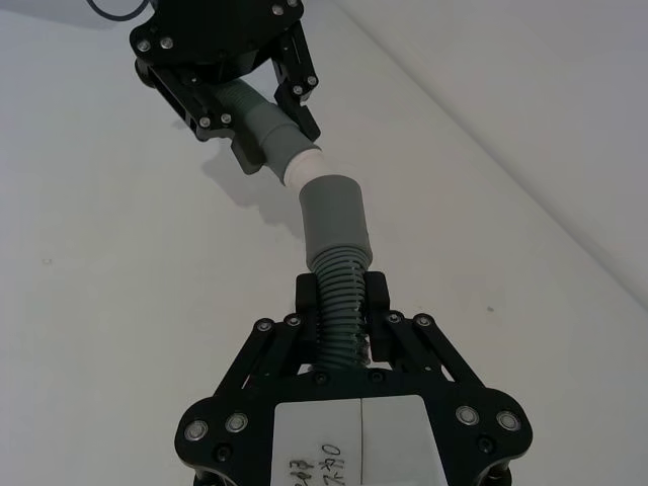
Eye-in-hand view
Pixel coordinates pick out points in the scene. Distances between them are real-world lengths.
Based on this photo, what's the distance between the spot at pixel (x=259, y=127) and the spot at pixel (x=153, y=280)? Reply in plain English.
Roughly 137mm.
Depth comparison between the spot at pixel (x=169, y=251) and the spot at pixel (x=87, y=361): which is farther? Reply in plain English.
I think the spot at pixel (x=169, y=251).
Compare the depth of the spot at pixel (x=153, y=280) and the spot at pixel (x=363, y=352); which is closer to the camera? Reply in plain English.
The spot at pixel (x=363, y=352) sits closer.
